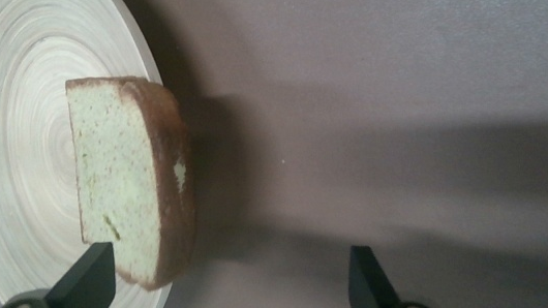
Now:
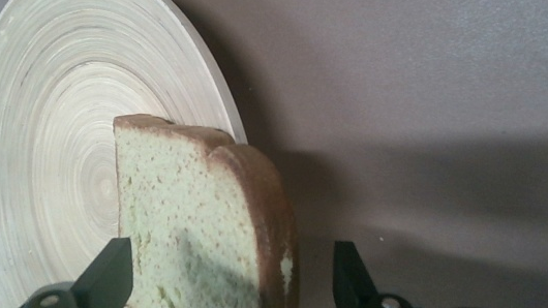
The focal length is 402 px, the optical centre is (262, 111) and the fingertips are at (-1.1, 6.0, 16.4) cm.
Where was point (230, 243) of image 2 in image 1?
[139, 158]
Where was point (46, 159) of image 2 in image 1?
[18, 130]
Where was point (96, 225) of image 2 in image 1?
[64, 183]
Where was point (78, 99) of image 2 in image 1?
[40, 72]
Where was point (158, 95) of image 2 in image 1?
[101, 59]
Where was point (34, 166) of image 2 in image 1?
[9, 138]
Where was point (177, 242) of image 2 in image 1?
[110, 171]
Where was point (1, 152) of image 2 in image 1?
out of view
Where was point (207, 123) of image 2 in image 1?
[134, 74]
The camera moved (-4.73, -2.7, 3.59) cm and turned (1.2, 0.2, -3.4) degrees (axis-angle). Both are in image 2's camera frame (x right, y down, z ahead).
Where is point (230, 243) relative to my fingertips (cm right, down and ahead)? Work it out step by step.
Same point in image 1: (139, 158)
Lens distortion: small
With the camera's turn undone = (139, 158) rotated by (-1.2, -0.2, 3.4) degrees = (134, 159)
Disparity in x = 134 − 230 = -96 px
Pixels from centre = 134 − 262 = -128 px
Depth = (focal length × move right − pixels from centre × move ahead) ÷ disparity = (402 × (-4.73) − (-128) × 3.59) ÷ (-96) = (-1901.46 − (-459.52)) ÷ (-96) = -1441.94 ÷ (-96) = 15.0 cm
Right of the camera = (x − centre x) × depth ÷ focal length = (230 − 262) × 15.0 ÷ 402 = -1.2 cm
Down from the camera = (y − centre y) × depth ÷ focal length = (243 − 111) × 15.0 ÷ 402 = 4.9 cm
From the fingertips = (right, down, depth) − fingertips = (-1.2, 4.9, 15.0) − (-1.1, 6.0, 16.4) = (-0.1, -1.1, -1.4) cm
Between the fingers? maybe
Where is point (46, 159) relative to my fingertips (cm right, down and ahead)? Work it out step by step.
Same point in image 1: (18, 130)
Lens distortion: small
With the camera's turn undone = (18, 130) rotated by (-1.2, -0.2, 3.4) degrees = (15, 124)
Disparity in y = 124 − 159 = -35 px
Pixels from centre = 124 − 111 = 13 px
Depth = (focal length × move down − pixels from centre × move ahead) ÷ disparity = (402 × (-2.7) − 13 × 3.59) ÷ (-35) = (-1085.4 − 46.67) ÷ (-35) = -1132.07 ÷ (-35) = 32.3 cm
Right of the camera ≈ -17.5 cm
Down from the camera ≈ 4.0 cm
From the fingertips = (right, down, depth) − fingertips = (-17.5, 4.0, 32.3) − (-1.1, 6.0, 16.4) = (-16.4, -2.0, 15.9) cm
Between the fingers? no
